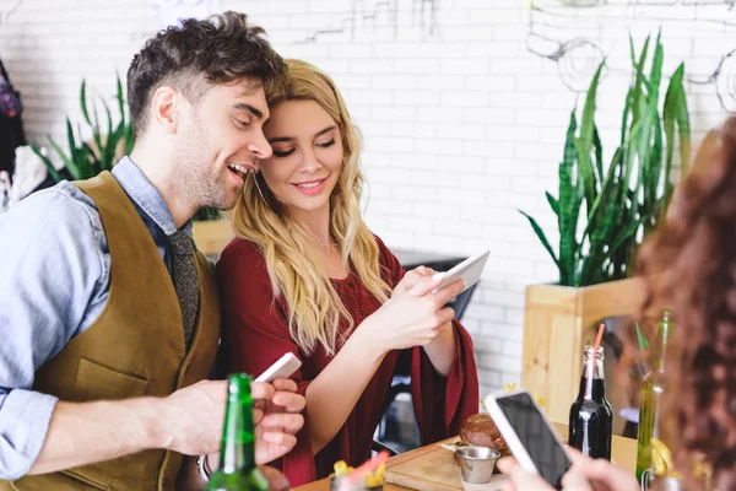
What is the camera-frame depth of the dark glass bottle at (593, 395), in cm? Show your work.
Opposite edges: (591, 345), (586, 455)
Real span parallel to the image plane ≈ 22.3 cm
Span in pixels = √((591 - 586)² + (455 - 345)²) = 110 px
Focal length ≈ 930 px
Depth = focal length × real span / span in pixels = 930 × 22.3 / 110 = 188.5 cm
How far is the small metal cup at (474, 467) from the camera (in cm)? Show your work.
Opposite edges: (455, 455), (499, 455)
Real span parallel to the image plane ≈ 8.5 cm
Span in pixels = 499 - 455 = 44 px
Depth = focal length × real span / span in pixels = 930 × 8.5 / 44 = 179.7 cm
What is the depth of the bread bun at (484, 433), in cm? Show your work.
Opposite edges: (460, 439), (504, 439)
Real span parallel to the image plane ≈ 8.9 cm
Span in pixels = 504 - 460 = 44 px
Depth = focal length × real span / span in pixels = 930 × 8.9 / 44 = 188.1 cm
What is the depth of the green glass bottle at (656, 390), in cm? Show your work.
Opposite edges: (665, 311), (642, 488)
Real span parallel to the image plane ≈ 37.3 cm
Span in pixels = √((665 - 642)² + (488 - 311)²) = 178 px
Depth = focal length × real span / span in pixels = 930 × 37.3 / 178 = 194.9 cm
